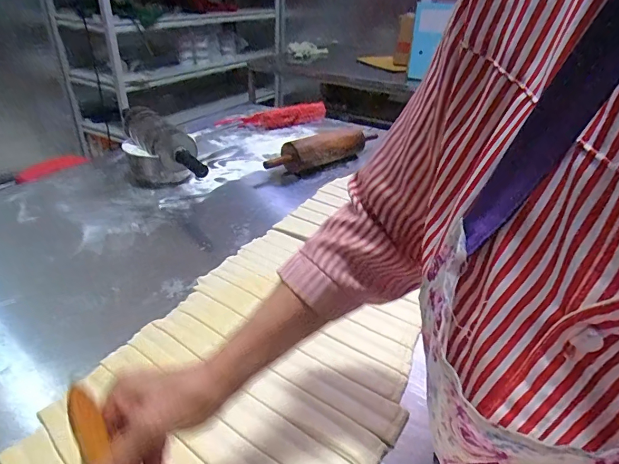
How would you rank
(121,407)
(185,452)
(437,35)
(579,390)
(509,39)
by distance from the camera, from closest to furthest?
(579,390)
(509,39)
(121,407)
(185,452)
(437,35)

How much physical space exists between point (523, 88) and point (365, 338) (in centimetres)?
43.4

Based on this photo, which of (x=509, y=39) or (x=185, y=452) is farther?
(x=185, y=452)

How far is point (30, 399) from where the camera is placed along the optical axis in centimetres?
50.4

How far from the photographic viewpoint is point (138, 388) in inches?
13.30

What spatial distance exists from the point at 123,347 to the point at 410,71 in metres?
1.965

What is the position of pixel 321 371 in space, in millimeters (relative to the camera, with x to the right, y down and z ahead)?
(15, 183, 544)

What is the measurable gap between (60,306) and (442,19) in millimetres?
2094

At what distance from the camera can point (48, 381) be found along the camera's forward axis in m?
0.525

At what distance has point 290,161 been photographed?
1070 millimetres

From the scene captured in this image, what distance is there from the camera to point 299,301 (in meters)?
0.370

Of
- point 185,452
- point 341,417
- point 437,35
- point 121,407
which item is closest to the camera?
point 121,407

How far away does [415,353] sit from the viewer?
1.857ft

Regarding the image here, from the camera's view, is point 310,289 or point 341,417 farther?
point 341,417

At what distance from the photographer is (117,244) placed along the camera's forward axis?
0.802 m

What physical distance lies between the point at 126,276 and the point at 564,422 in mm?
677

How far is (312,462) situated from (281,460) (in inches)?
1.31

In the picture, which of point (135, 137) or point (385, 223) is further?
point (135, 137)

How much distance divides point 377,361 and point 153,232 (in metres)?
0.531

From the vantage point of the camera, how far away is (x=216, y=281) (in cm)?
70.0

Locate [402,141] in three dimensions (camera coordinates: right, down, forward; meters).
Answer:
(0.075, -0.073, 0.337)

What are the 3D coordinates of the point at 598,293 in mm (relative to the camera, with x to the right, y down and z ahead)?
(121, 26, 174)

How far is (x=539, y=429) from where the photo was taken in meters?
0.189
